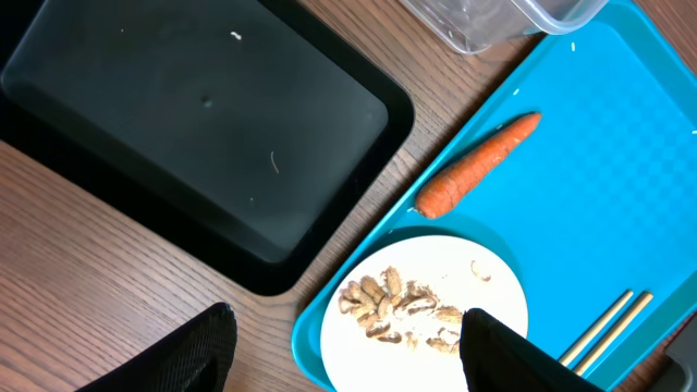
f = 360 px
Looking at the picture, are the fingertips to the right or to the left of the teal tray located at (582, 210)? Answer: left
To bring the teal tray located at (582, 210) to the black tray located at (204, 108), is the motion to the right or to the left in the image? Answer: left
where is the teal tray located at (582, 210) relative to the carrot located at (449, 186) in camera left/right, up/down, forward/back terms? Give it in cm. Answer: right: 13.8, down: 2.1, forward: 4.8
